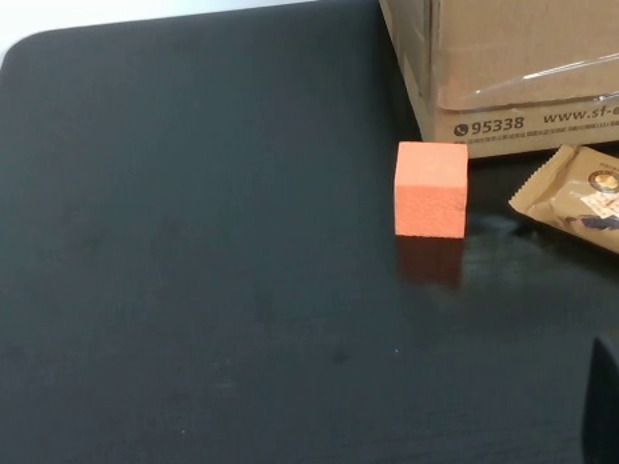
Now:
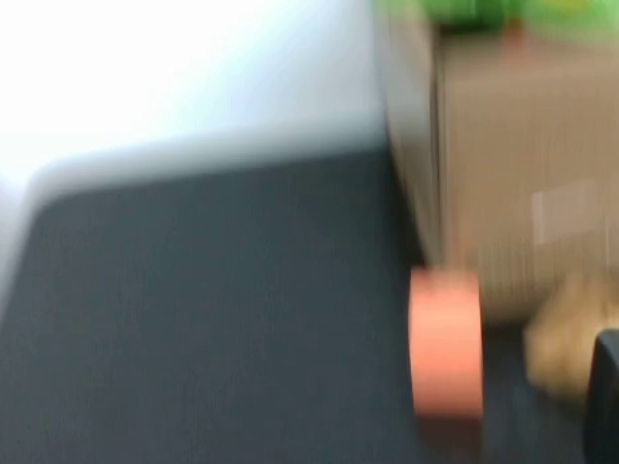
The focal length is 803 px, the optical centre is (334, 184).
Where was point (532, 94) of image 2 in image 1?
out of view
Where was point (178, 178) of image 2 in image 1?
[157, 32]
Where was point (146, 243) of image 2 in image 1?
[123, 98]
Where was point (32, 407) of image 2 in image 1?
[7, 256]
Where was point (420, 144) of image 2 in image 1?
out of view
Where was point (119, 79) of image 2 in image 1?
out of view
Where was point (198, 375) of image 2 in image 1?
[176, 230]
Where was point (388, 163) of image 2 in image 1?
[378, 23]
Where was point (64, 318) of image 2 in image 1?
[39, 170]
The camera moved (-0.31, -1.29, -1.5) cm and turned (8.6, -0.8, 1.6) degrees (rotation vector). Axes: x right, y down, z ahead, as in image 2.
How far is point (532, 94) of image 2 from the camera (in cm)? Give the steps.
Match in image 1: out of view, so can't triangulate
Depth by eye ≈ 38.4 cm
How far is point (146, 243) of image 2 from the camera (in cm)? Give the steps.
Match in image 1: (123, 98)
Lens distortion: small
Without the rotation = (123, 98) rotated by (-8.6, 0.8, -1.6) degrees = (135, 225)
Disparity in y = 225 - 243 = -18 px
Pixels from centre = 225 - 184 = 41 px
Depth = (focal length × move down - pixels from centre × move ahead) / disparity = (803 × (-1.29) - 41 × (-1.5)) / (-18) = (-1035.87 - (-61.5)) / (-18) = -974.37 / (-18) = 54.1 cm
